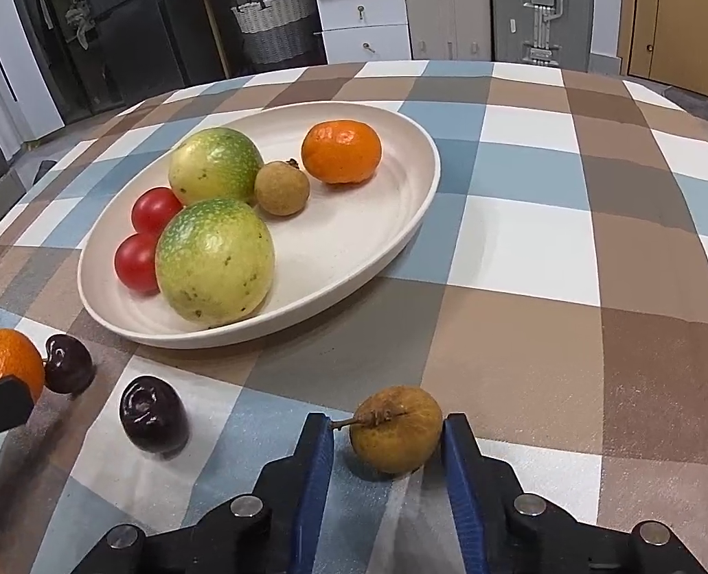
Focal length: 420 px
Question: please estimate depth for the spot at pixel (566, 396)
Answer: About 12.8 centimeters

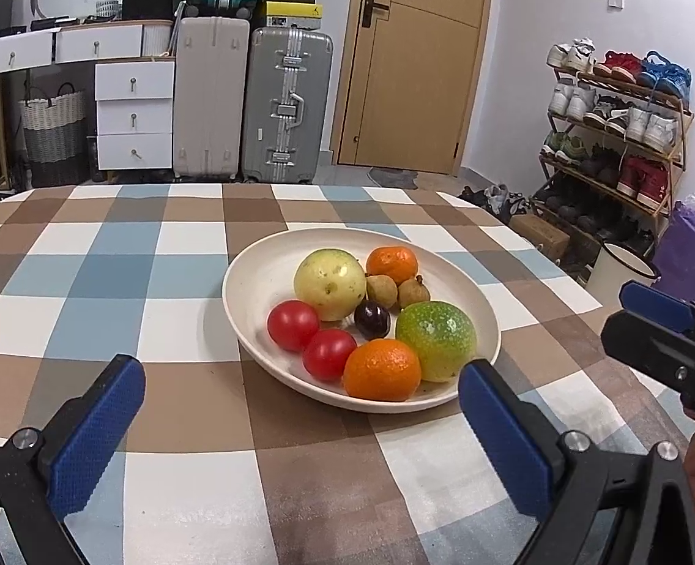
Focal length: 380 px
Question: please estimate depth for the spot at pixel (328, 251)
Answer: About 24.8 centimeters

